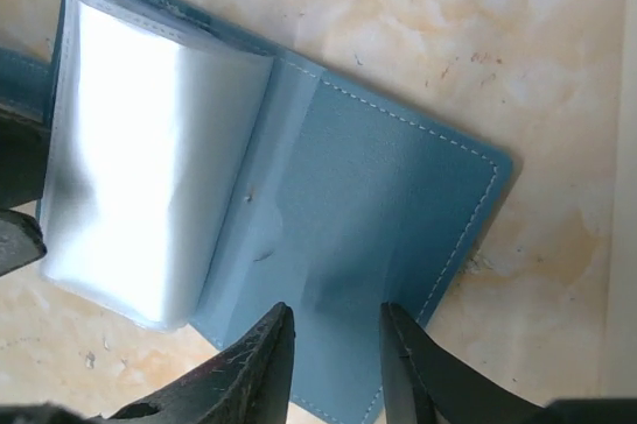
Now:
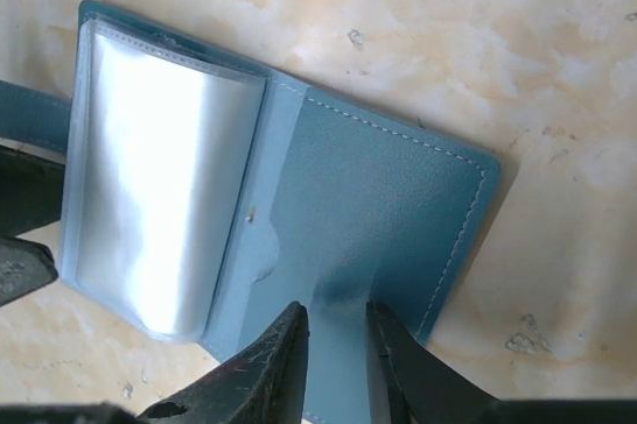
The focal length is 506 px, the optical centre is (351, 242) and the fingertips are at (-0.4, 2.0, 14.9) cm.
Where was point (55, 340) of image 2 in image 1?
[10, 318]
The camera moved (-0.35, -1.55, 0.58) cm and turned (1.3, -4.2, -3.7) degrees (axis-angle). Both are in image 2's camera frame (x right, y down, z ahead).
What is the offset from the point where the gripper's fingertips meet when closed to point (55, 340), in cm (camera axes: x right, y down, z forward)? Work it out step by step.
In image 1: (10, 318)
Lens distortion: small
With the camera's turn undone = (10, 318) rotated by (-1.3, 4.2, 3.7) degrees = (56, 306)
Shift in y = 306 − 340 = -34 px
Pixels from centre = 306 − 242 = 64 px
Depth = (focal length × move down − pixels from centre × move ahead) ÷ shift = (506 × (-1.55) − 64 × 0.58) ÷ (-34) = (-784.3 − 37.12) ÷ (-34) = -821.42 ÷ (-34) = 24.2 cm
Right of the camera ≈ -14.4 cm
Down from the camera ≈ 4.8 cm
From the fingertips = (right, down, depth) − fingertips = (-14.4, 4.8, 24.2) − (-0.4, 2.0, 14.9) = (-14.0, 2.8, 9.3) cm
Between the fingers? no
